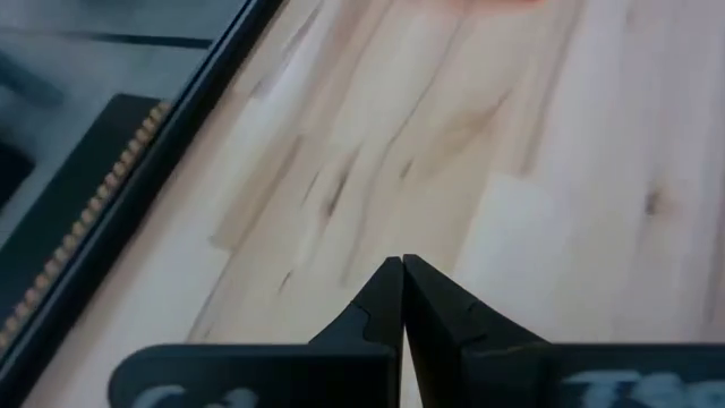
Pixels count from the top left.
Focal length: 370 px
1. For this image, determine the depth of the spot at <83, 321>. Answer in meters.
0.247 m.
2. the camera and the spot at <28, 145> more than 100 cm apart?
Yes.
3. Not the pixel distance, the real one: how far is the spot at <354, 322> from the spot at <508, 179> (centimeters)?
14.9 cm.
